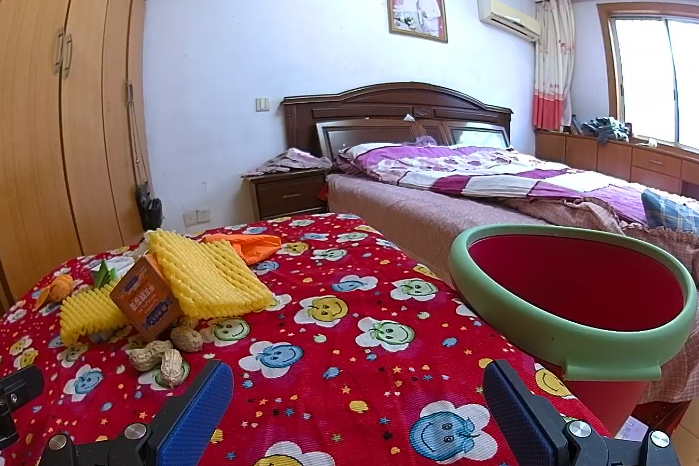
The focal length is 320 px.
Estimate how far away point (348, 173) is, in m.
1.834
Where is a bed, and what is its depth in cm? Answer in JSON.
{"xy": [523, 188], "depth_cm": 88.9}
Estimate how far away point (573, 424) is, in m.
0.064
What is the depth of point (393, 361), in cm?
17.6
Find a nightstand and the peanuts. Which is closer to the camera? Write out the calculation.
Nightstand: at (285, 193), depth ≈ 172.0 cm
Peanuts: at (171, 369), depth ≈ 16.2 cm
Comparison: 16.2 < 172.0
Answer: peanuts
